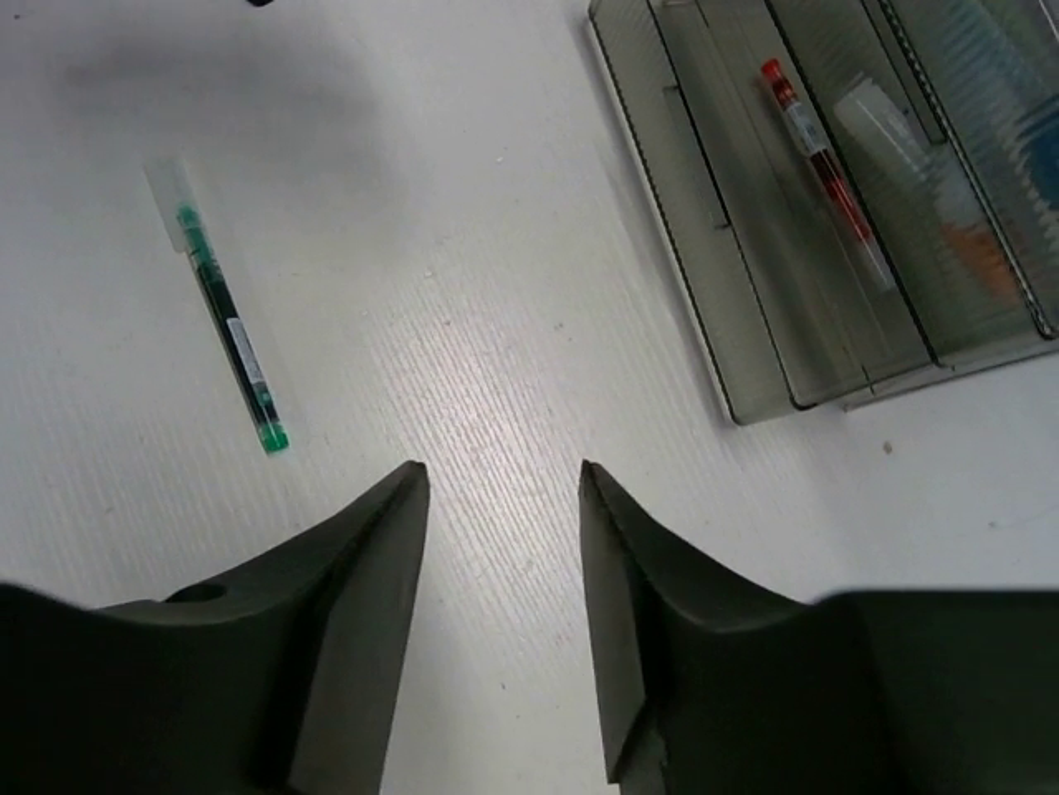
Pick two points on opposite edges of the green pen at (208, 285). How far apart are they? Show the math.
Physical size ≈ 14.1 cm
Edges: (160, 161), (273, 452)
Size in pixels = √((273 − 160)² + (452 − 161)²) = 312 px
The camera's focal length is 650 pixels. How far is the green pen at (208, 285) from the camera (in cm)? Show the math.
Depth = focal length × physical size / size in pixels = 650 × 14.1 / 312 = 29.4 cm
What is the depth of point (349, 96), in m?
0.312
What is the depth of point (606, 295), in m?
0.322
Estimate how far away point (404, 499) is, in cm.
12.2
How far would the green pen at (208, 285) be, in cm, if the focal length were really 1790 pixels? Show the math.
Depth = focal length × physical size / size in pixels = 1790 × 14.1 / 312 = 80.9 cm
